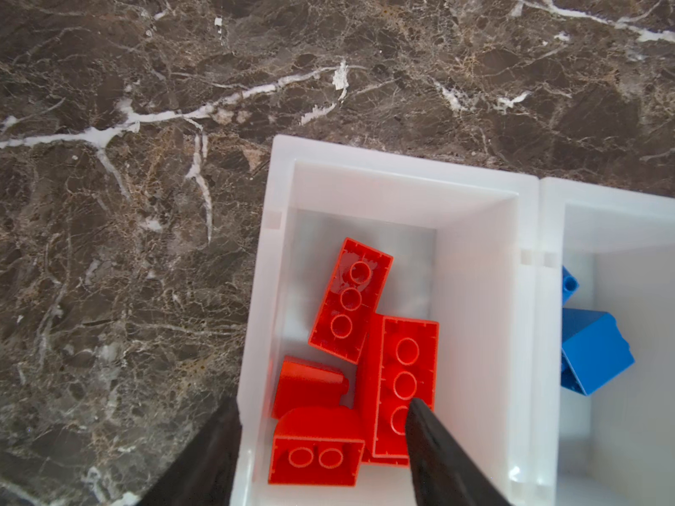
Operator: In a sideways sweep starting at the far right edge of the camera view, does the gripper line up with the small blue plastic brick at (598,357) after or before its current spot?
Robot: before
Operator: Which side of the image centre is crowded by the small blue plastic brick at (598,357), left or right?
Robot: right
